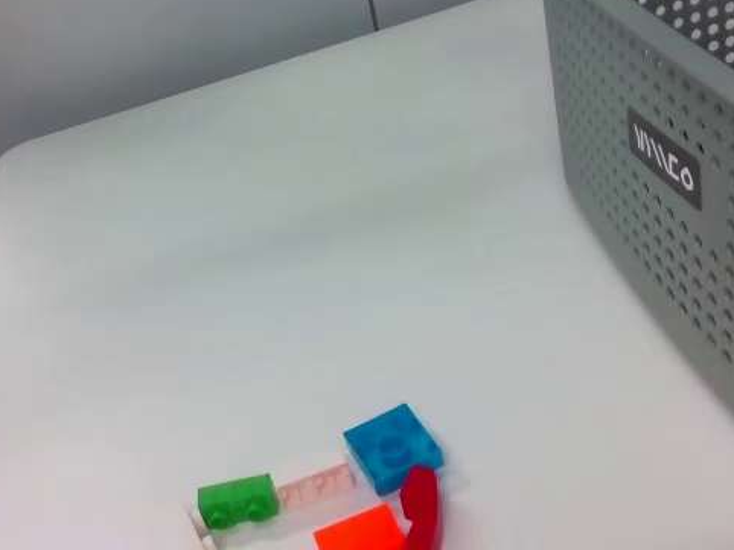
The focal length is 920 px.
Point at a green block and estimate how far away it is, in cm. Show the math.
Pixel: (242, 500)
Opposite edges: (200, 510), (276, 495)
Span in the image = sqrt((276 - 200)^2 + (510 - 495)^2) = 77 px
Actual span ≈ 3.2 cm
Distance = focal length * actual span / span in the image = 920 * 3.2 / 77 = 38.2 cm
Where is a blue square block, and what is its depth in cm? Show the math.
Pixel: (389, 444)
Opposite edges: (360, 466), (427, 431)
Span in the image = sqrt((427 - 360)^2 + (466 - 431)^2) = 76 px
Actual span ≈ 3.2 cm
Distance = focal length * actual span / span in the image = 920 * 3.2 / 76 = 38.7 cm
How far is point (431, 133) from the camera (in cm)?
61.6
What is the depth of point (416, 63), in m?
0.711
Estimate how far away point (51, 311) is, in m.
0.555
